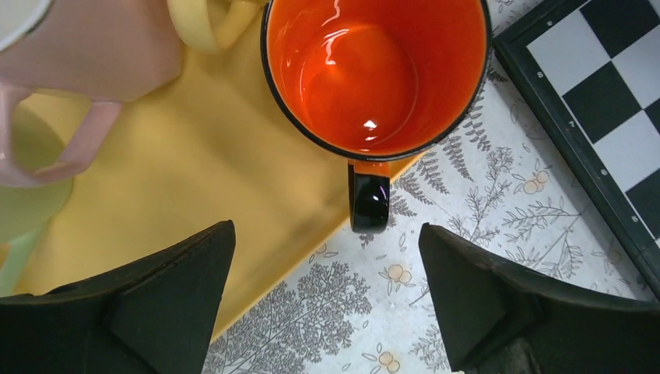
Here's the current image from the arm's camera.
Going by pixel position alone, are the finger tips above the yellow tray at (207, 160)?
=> No.
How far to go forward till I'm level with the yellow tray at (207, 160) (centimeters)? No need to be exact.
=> 7 centimeters forward.
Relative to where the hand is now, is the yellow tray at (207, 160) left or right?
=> left
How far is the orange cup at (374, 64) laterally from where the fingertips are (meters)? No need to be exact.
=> 0.03 meters right to line up with the orange cup at (374, 64).
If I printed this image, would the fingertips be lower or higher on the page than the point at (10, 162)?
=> In the image, the fingertips appear lower than the point at (10, 162).
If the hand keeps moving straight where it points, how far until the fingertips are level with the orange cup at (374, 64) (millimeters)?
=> Approx. 108 millimeters.
